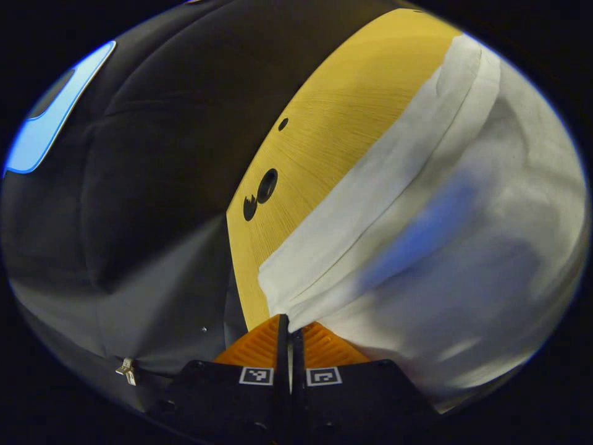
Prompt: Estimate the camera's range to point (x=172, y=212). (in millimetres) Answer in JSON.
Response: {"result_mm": 318}

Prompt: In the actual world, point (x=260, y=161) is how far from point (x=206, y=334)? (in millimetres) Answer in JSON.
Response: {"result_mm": 465}

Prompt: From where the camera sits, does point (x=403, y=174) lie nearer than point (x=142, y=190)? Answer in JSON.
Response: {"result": true}

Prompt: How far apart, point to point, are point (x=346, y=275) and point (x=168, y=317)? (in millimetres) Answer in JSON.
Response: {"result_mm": 445}

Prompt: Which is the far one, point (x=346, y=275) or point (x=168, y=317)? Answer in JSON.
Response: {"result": "point (x=168, y=317)"}

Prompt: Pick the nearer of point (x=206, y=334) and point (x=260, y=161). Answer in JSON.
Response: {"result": "point (x=260, y=161)"}

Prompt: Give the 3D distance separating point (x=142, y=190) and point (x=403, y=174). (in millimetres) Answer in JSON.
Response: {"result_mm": 345}

